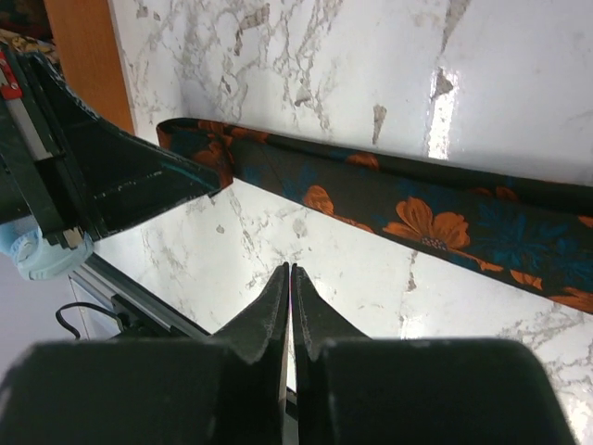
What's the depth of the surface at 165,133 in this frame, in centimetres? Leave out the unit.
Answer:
27.4
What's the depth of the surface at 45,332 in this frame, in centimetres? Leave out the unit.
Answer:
69.6
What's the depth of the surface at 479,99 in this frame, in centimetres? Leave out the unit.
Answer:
15.6
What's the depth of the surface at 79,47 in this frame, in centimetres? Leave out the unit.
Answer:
30.1
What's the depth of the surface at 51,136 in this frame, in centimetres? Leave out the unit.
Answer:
17.8
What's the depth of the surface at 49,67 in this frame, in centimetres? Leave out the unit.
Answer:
17.6
